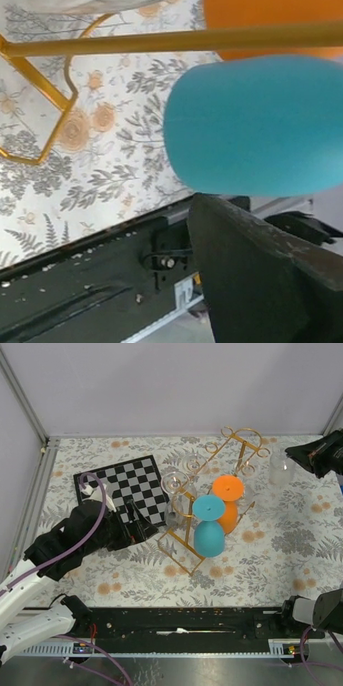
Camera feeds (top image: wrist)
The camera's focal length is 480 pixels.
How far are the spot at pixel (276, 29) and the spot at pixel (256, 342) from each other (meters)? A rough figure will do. Somewhere around 0.15 m.
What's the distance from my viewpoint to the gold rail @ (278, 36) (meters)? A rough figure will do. It's 0.21 m away.
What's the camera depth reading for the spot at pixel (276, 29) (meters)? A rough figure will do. Around 0.21 m.
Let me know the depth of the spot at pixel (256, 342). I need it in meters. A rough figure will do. The depth is 0.11 m.
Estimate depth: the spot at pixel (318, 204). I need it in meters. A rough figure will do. I'd say 0.89 m.
